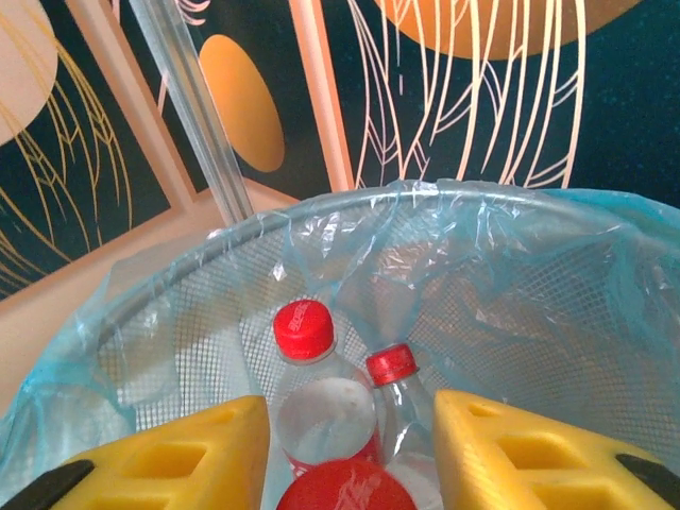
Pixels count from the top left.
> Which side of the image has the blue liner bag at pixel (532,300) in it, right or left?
Right.
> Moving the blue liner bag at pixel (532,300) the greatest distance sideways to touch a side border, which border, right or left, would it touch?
Left.
